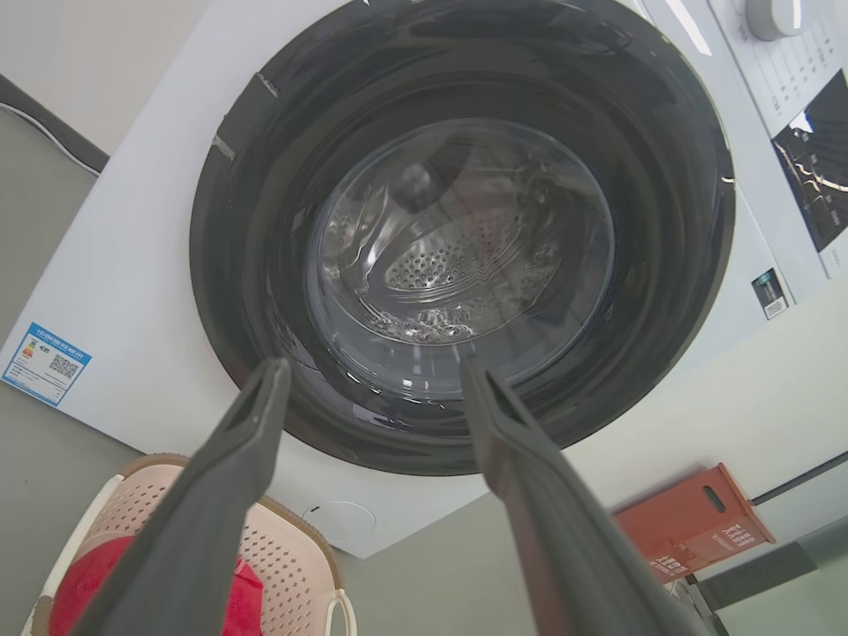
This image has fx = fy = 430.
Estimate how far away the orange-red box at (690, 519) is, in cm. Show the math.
Actual size ≈ 26.0 cm
Opposite edges: (672, 485), (713, 564)
Apparent size = √((713 − 672)² + (564 − 485)²) = 89 px
Depth = focal length × actual size / apparent size = 430 × 26.0 / 89 = 125.6 cm
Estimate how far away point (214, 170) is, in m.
0.318
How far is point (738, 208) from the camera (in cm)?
38.0
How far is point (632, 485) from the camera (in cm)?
123.1
